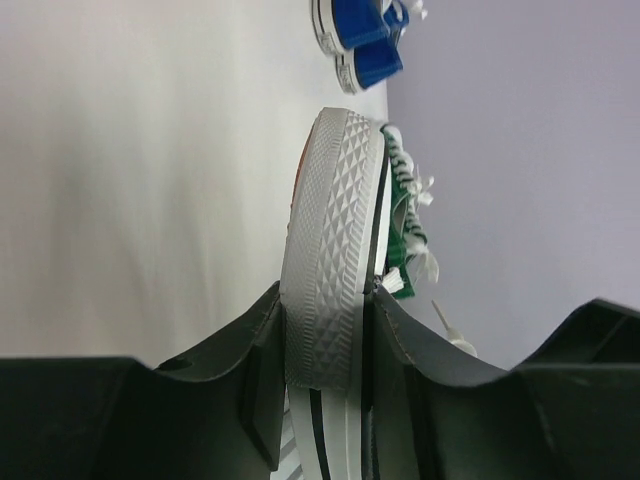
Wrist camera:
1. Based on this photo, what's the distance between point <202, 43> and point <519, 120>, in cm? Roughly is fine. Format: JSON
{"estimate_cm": 59}
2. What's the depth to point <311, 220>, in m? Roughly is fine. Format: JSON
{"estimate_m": 0.12}
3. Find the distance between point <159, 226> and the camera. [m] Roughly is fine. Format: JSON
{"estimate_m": 0.23}
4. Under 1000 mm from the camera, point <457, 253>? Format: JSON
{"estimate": true}
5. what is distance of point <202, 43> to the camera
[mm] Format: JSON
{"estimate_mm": 272}
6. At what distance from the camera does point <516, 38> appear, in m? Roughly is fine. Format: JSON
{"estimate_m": 0.67}
